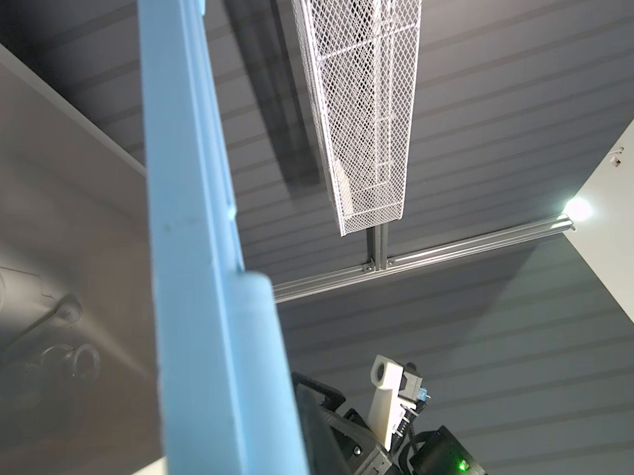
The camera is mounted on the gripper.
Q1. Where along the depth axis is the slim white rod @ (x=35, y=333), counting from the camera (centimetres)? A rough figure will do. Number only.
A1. 30

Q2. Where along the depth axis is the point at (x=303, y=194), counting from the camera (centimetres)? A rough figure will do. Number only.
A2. 68

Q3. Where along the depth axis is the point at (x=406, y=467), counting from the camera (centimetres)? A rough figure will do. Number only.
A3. 40

